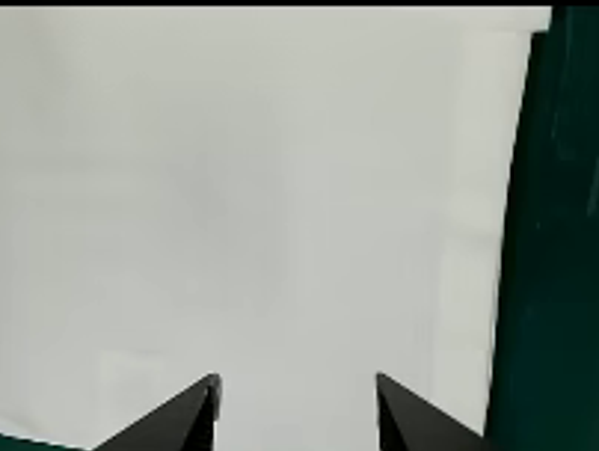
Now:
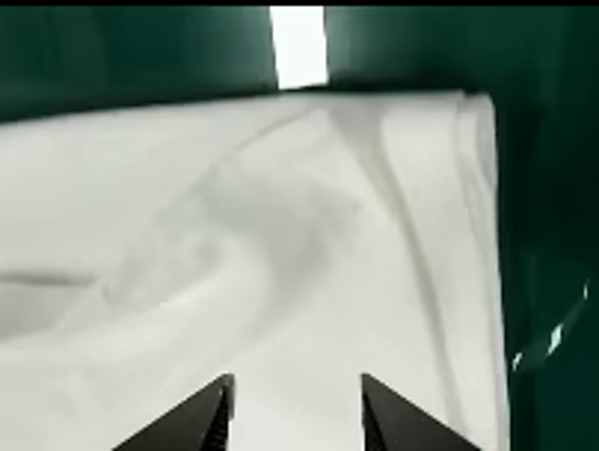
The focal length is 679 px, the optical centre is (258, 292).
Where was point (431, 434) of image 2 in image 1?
on the gripper
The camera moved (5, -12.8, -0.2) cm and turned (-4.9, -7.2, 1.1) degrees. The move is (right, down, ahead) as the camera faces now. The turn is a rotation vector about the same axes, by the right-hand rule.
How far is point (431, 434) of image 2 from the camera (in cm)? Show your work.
In image 1: it moves with the camera, so can't triangulate
Estimated depth ≈ 13.2 cm
